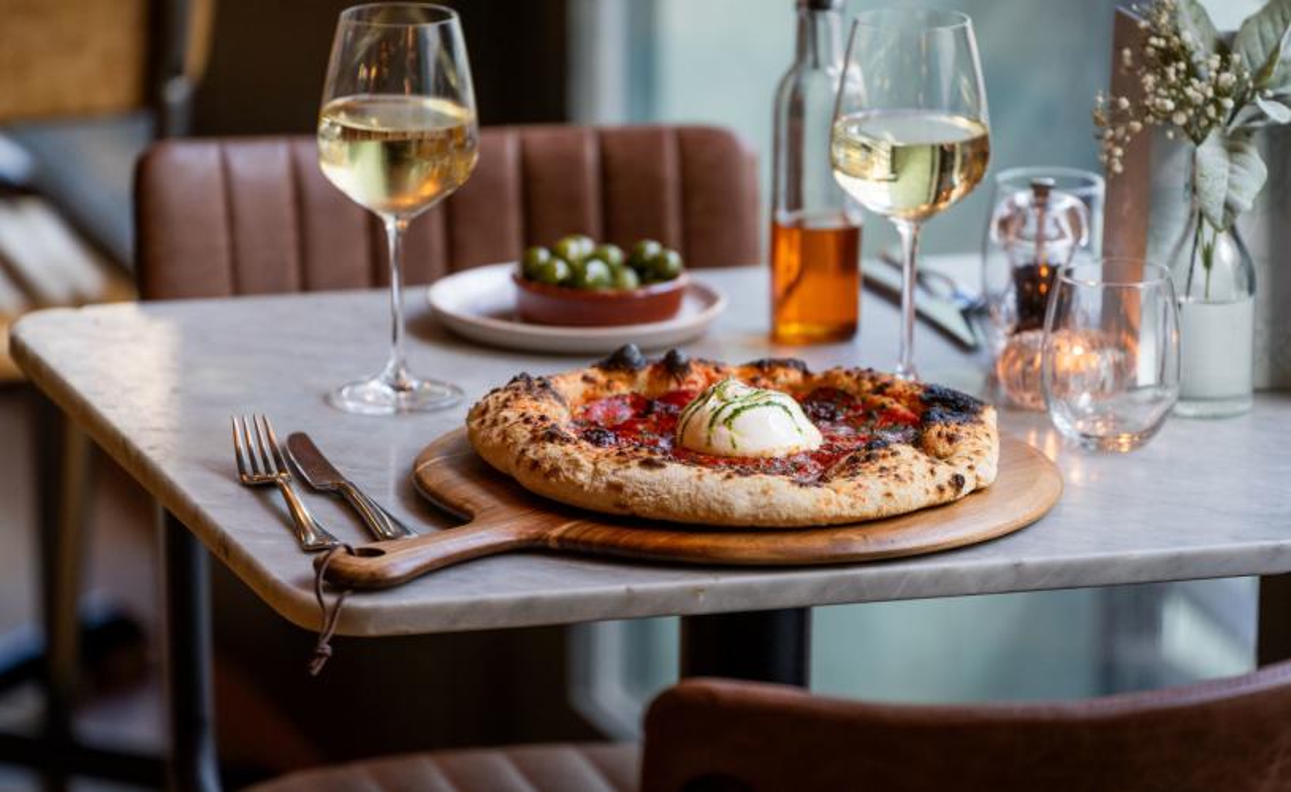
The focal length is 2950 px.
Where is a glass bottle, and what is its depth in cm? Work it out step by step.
Position in the image: (1214, 319)
Endpoints: (1195, 197), (1218, 417)
Span in pixels = √((1218 − 1195)² + (417 − 197)²) = 221 px
Actual span ≈ 13.2 cm
Depth = focal length × actual span ÷ span in pixels = 2950 × 13.2 ÷ 221 = 176.2 cm
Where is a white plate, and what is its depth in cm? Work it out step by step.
Position in the image: (501, 323)
Endpoints: (431, 308), (707, 327)
Span in pixels = √((707 − 431)² + (327 − 308)²) = 277 px
Actual span ≈ 18.2 cm
Depth = focal length × actual span ÷ span in pixels = 2950 × 18.2 ÷ 277 = 193.8 cm
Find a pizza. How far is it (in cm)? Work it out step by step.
Position in the image: (737, 441)
Endpoints: (471, 431), (998, 450)
Span in pixels = √((998 − 471)² + (450 − 431)²) = 527 px
Actual span ≈ 28.1 cm
Depth = focal length × actual span ÷ span in pixels = 2950 × 28.1 ÷ 527 = 157.3 cm
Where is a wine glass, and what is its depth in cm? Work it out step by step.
Position in the image: (910, 129)
Endpoints: (903, 376), (913, 11)
Span in pixels = √((913 − 903)² + (376 − 11)²) = 365 px
Actual span ≈ 21.5 cm
Depth = focal length × actual span ÷ span in pixels = 2950 × 21.5 ÷ 365 = 173.8 cm
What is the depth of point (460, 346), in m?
1.923
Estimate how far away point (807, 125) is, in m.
1.934
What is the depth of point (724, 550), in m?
1.488
